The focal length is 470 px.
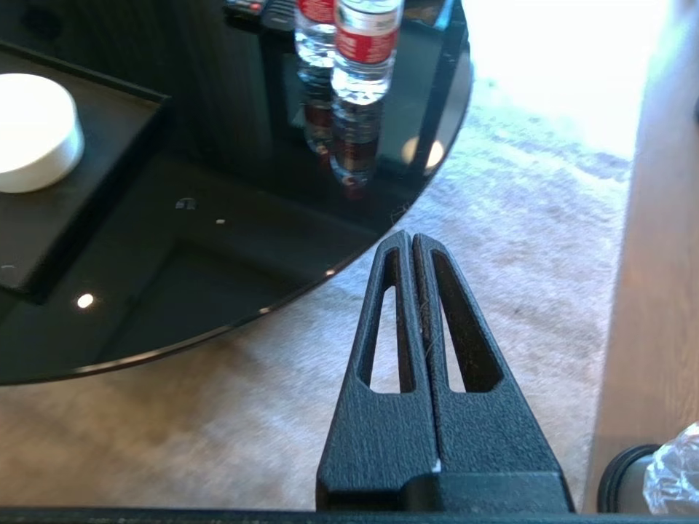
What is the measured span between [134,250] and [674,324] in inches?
39.01

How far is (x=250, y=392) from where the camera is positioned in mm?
818

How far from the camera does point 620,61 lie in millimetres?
1239

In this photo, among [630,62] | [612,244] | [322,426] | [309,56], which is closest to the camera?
[309,56]

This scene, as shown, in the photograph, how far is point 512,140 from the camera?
109.9 centimetres

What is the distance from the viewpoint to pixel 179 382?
2.693ft

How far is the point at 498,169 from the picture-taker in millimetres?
1061

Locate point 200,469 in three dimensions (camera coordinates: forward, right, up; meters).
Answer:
(0.762, -0.237, -0.332)

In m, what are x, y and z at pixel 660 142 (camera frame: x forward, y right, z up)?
(1.129, 0.777, 0.300)

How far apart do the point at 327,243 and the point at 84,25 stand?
16.48 inches

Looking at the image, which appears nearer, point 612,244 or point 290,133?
point 290,133

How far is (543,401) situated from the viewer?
0.828 metres

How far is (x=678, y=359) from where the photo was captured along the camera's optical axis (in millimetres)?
881

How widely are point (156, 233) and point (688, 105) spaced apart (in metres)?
1.355

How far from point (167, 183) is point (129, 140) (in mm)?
59

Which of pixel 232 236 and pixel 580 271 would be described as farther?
pixel 580 271

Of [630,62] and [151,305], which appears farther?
[630,62]

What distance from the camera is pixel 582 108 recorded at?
45.57 inches

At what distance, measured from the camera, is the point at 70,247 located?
0.446m

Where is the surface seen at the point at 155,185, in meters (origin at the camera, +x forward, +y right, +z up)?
(0.482, -0.193, 0.076)

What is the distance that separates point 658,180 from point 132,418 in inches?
47.92

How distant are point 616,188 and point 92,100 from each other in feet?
3.412

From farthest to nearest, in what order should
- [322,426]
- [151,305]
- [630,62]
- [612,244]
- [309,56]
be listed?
[630,62] → [612,244] → [322,426] → [309,56] → [151,305]
